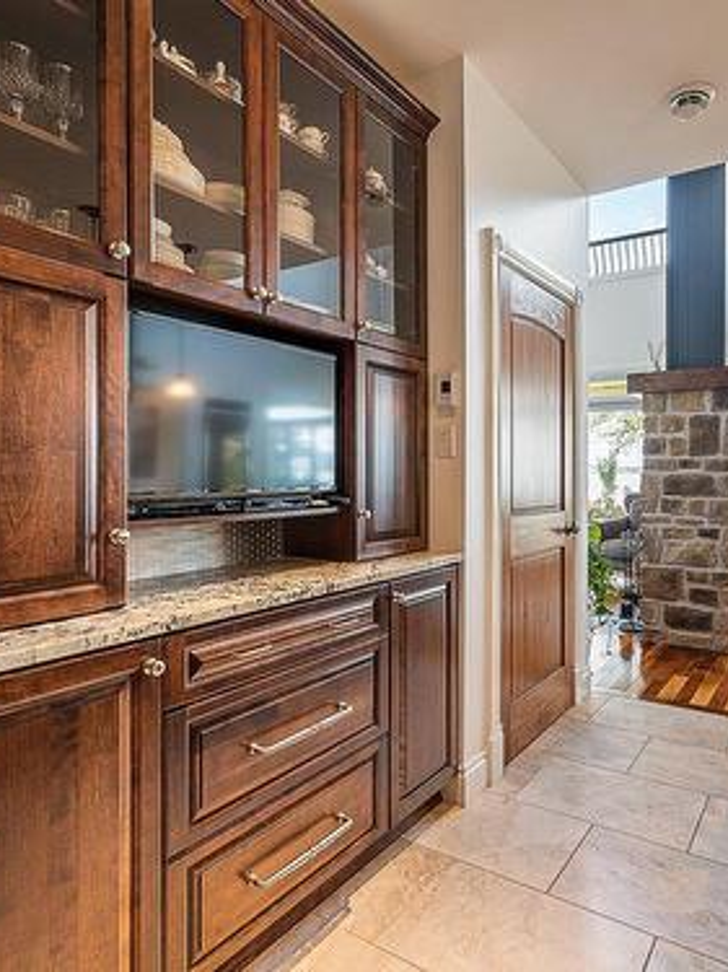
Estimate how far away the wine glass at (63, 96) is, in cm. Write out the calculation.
Opposite edges: (59, 62), (67, 140)
Actual size: about 16.8 cm
Size in the image = sqrt((67 - 59)^2 + (140 - 62)^2) = 78 px
Focal length: about 630 px
Distance = focal length * actual size / size in the image = 630 * 16.8 / 78 = 135.7 cm
